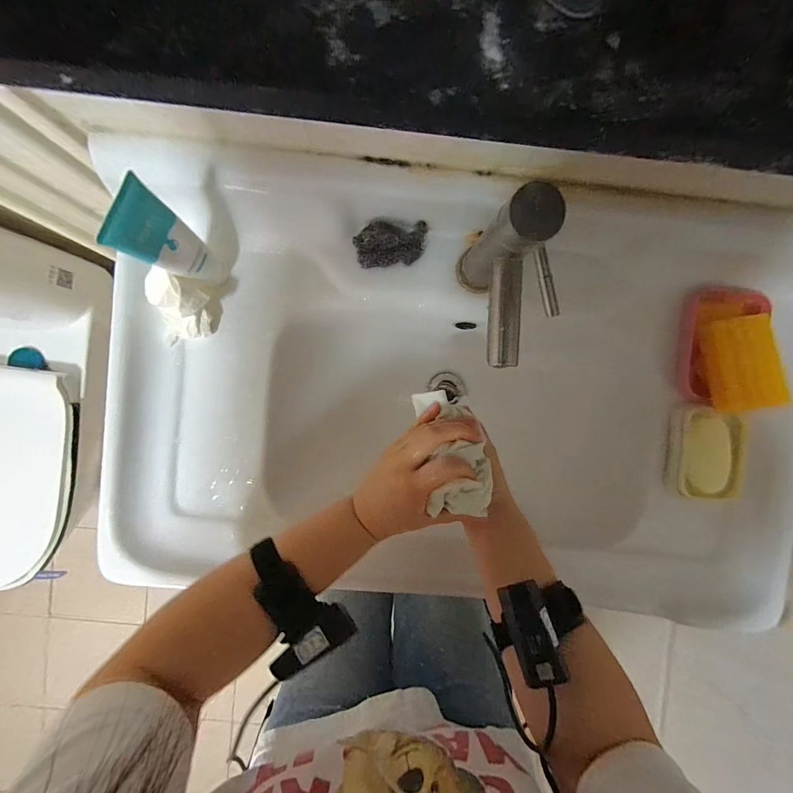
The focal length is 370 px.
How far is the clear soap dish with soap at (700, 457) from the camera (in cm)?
45.4
